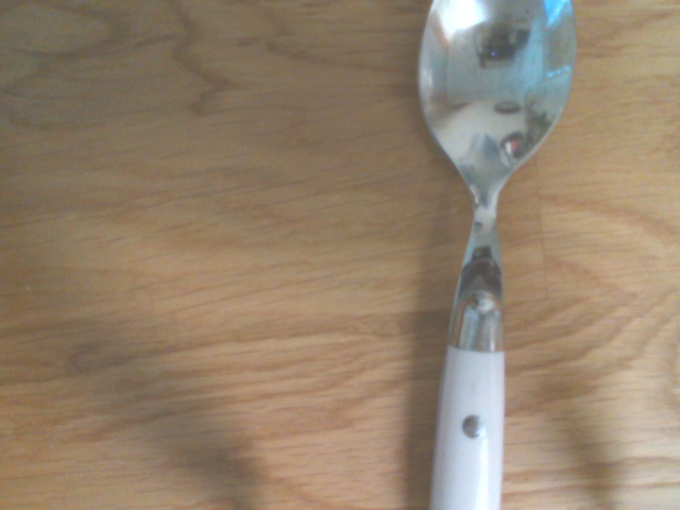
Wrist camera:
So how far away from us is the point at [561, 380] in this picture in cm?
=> 14.9 centimeters
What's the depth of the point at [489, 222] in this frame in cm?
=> 14.0 centimeters
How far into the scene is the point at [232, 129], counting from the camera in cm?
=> 14.6 centimeters
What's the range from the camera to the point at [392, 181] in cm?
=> 14.7 centimeters
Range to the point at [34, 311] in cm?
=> 14.8 centimeters
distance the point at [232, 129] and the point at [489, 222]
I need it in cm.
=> 6.1 centimeters
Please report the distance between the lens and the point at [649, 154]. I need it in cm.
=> 14.7 centimeters
